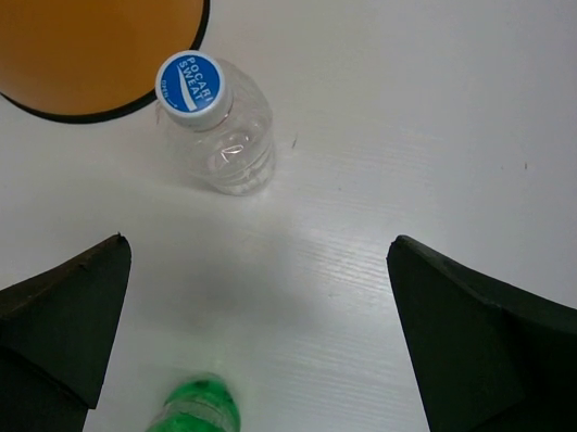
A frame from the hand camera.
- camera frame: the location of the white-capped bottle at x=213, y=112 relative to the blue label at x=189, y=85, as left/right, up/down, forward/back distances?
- Right 0.9cm, down 1.0cm, forward 0.3cm
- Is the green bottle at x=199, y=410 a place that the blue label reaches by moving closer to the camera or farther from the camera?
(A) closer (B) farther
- B
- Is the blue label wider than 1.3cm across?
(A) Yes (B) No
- A
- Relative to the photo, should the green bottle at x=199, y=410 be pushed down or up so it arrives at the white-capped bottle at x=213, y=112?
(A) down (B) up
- B
